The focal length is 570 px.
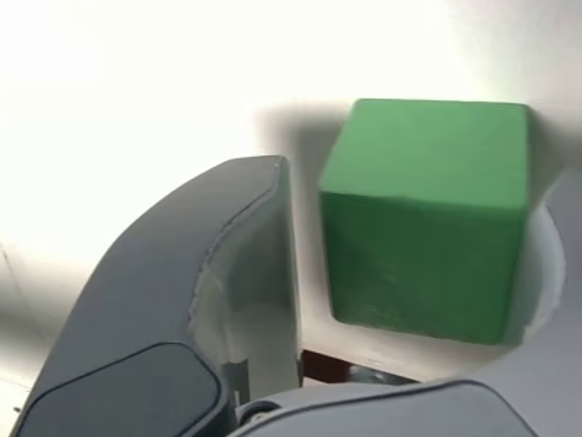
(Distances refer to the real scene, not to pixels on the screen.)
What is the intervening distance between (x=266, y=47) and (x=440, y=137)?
0.050 meters

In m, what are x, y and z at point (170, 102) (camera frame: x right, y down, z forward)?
(-0.034, -0.033, 0.161)

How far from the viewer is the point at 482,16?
12.2cm

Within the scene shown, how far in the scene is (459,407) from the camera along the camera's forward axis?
6.1 centimetres

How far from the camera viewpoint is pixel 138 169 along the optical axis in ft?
0.596

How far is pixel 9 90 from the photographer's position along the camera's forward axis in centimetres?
17.7

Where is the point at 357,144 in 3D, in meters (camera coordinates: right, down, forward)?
(0.014, -0.016, 0.121)

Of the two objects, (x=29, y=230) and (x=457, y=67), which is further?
(x=29, y=230)

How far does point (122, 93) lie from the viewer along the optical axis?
16.4 centimetres

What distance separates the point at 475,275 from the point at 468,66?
0.051 meters

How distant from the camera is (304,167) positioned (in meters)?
0.162

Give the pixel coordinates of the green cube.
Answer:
[424, 228]

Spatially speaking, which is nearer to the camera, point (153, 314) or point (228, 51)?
point (153, 314)

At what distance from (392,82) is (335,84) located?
0.014 m

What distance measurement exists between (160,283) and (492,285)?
61mm

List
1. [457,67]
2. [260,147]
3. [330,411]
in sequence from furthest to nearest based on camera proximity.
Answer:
[260,147] > [457,67] > [330,411]

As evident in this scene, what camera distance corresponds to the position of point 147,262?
0.296 feet

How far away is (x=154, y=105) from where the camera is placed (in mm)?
163
